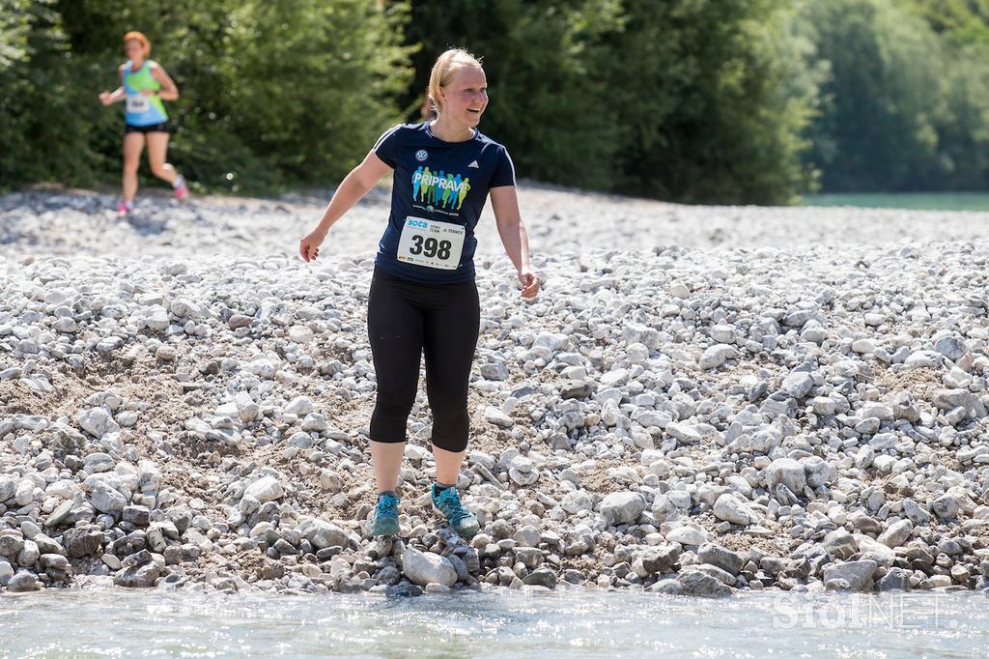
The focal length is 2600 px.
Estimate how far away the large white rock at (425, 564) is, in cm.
1003.9
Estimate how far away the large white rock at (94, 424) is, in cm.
1184.4
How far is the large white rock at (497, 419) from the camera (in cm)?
1246.1
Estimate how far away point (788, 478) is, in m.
11.55
